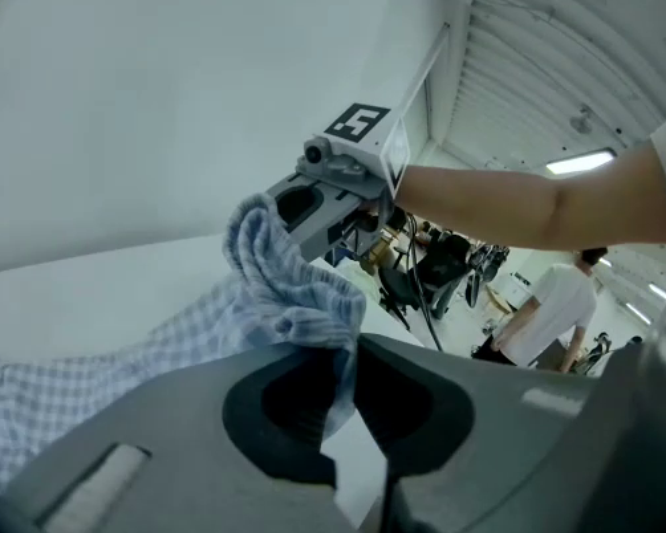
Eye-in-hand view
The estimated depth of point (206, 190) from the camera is 50 cm.
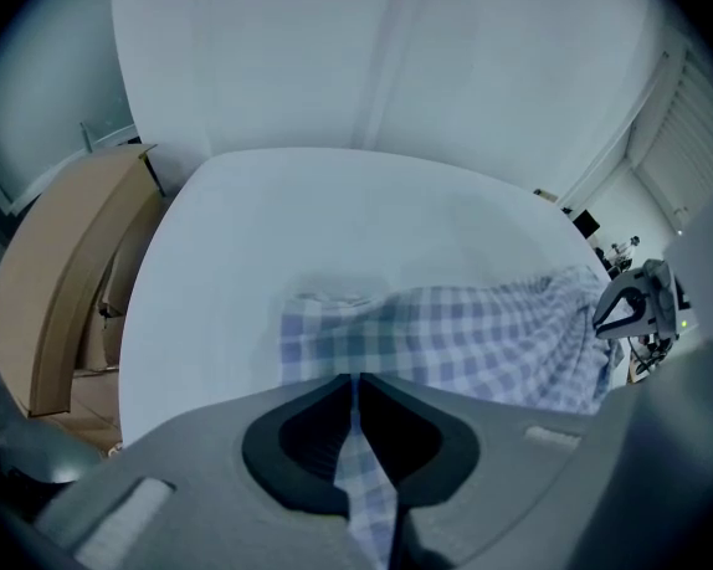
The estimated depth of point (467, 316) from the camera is 15 cm.
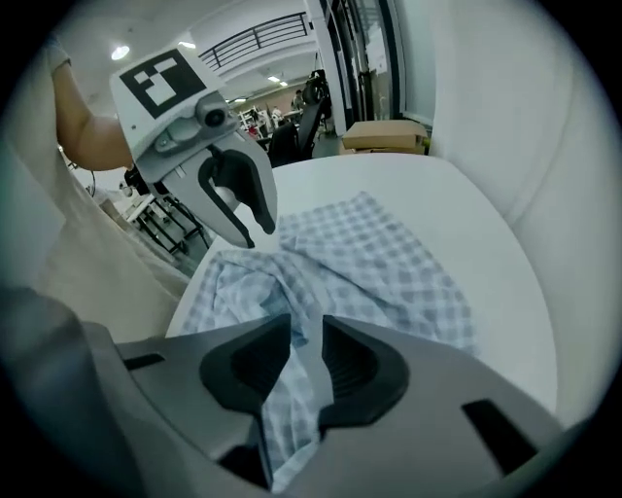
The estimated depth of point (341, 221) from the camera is 23 cm.
